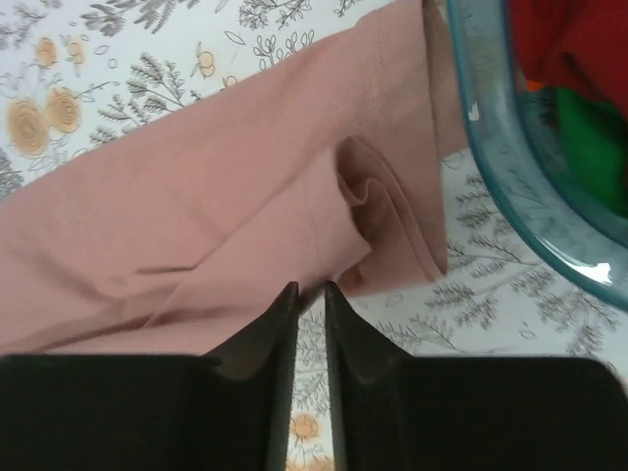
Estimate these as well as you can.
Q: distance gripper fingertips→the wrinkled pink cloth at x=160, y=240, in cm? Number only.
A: 13.7
